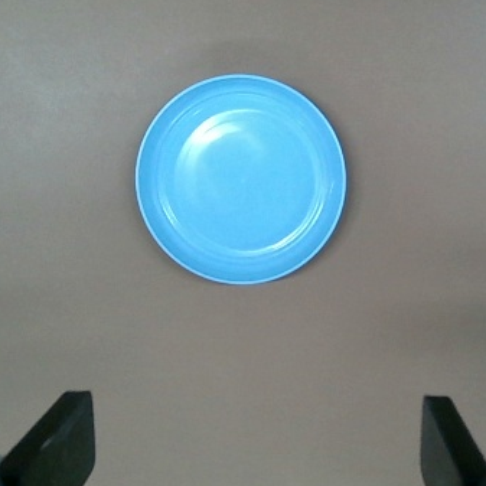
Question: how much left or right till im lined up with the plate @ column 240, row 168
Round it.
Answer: 0.04 metres to the left

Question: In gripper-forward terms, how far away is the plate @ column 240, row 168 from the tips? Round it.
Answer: 0.39 metres

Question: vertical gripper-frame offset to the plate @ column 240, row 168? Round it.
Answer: 0.05 metres up

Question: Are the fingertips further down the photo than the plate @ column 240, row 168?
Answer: yes

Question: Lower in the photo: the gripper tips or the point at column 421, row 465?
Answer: the point at column 421, row 465

